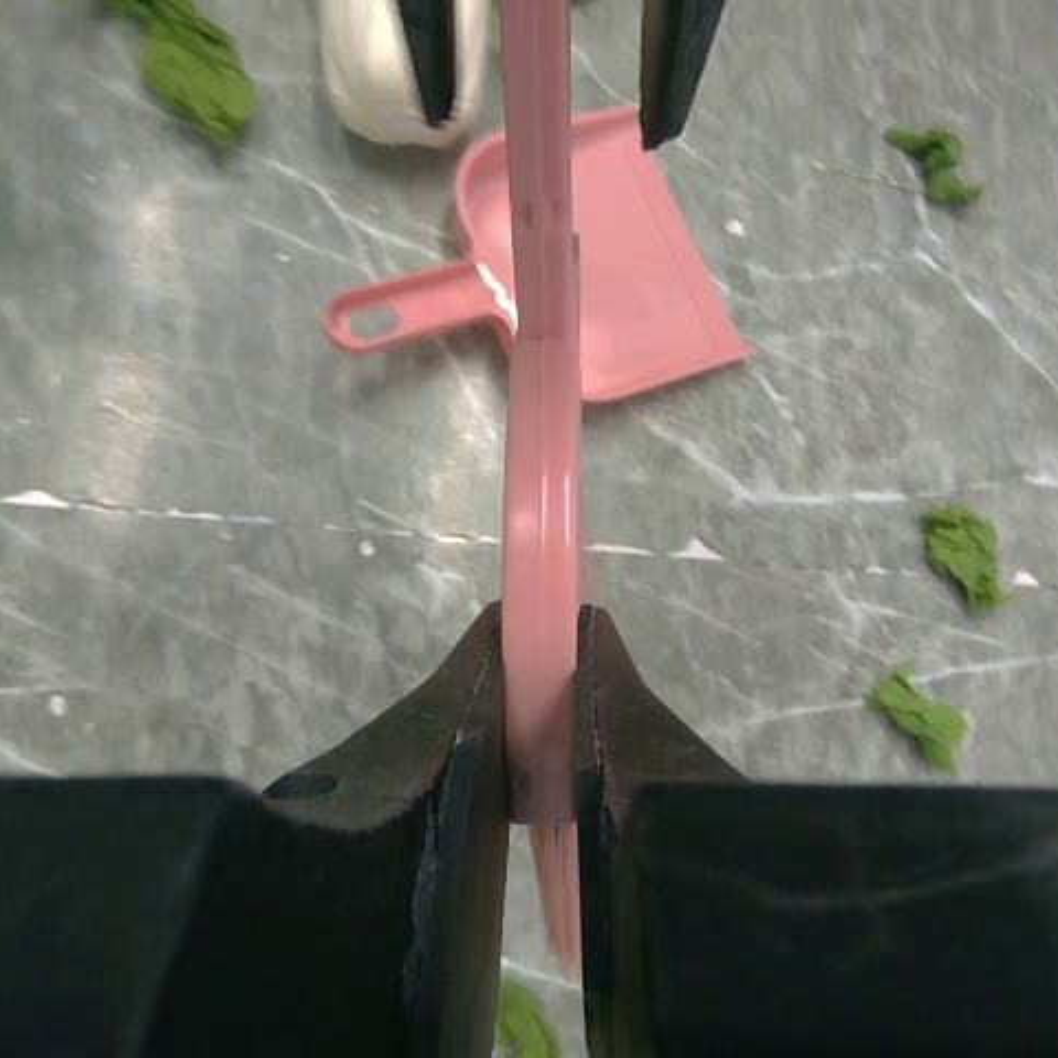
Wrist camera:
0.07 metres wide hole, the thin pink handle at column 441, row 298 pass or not Yes
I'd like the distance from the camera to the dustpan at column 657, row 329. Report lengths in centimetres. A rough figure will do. 45 centimetres
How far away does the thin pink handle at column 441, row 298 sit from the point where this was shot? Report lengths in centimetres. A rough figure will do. 39 centimetres
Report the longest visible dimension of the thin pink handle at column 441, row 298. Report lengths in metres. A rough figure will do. 0.08 metres
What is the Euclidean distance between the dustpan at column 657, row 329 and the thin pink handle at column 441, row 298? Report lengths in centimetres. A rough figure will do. 12 centimetres
